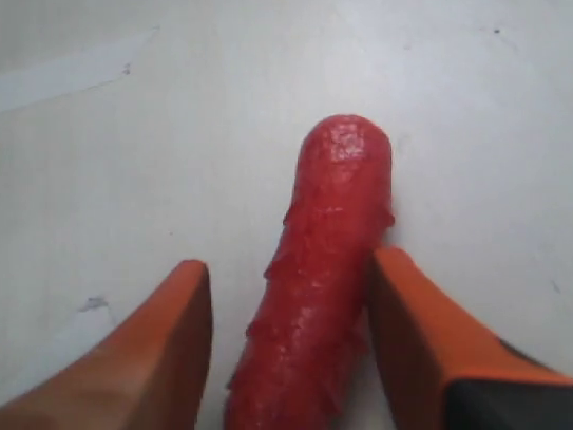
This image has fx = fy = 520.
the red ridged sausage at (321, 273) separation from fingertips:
0.009 m
